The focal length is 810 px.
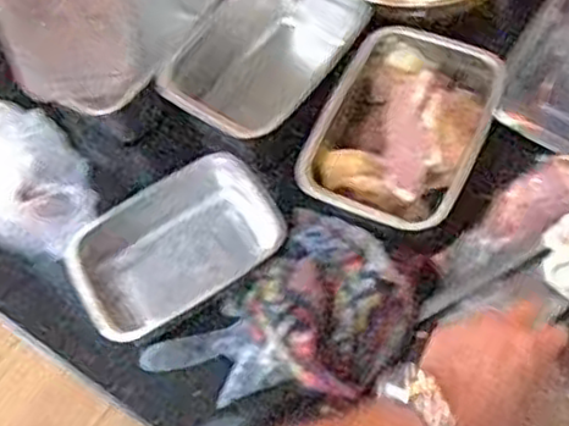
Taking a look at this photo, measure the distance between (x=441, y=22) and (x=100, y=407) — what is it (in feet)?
3.01

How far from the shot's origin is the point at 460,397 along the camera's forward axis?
0.54 m

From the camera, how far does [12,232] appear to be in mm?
760

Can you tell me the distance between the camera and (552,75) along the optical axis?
0.87 metres

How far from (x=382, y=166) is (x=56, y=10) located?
40.0cm

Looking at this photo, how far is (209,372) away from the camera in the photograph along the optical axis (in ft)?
2.49

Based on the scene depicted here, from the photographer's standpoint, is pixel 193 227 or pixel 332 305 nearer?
pixel 332 305

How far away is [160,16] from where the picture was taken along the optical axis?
3.017 ft

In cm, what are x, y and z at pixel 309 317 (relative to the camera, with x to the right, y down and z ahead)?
(2.3, 9.0, 72.0)

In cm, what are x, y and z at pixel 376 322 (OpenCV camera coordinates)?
(8.2, 9.5, 71.9)

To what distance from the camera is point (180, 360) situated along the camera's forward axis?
29.97 inches

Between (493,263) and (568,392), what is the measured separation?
13.9 centimetres

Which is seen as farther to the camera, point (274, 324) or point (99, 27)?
point (99, 27)

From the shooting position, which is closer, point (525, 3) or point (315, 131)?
point (315, 131)

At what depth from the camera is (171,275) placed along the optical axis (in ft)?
2.70

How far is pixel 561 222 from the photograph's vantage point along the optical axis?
73.1 centimetres

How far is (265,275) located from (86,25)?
0.36 metres

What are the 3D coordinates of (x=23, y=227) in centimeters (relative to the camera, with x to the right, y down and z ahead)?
(-23.1, 1.1, 76.0)

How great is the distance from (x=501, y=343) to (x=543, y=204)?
26.4 cm

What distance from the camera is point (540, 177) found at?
0.76m

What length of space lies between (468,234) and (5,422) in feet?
3.34
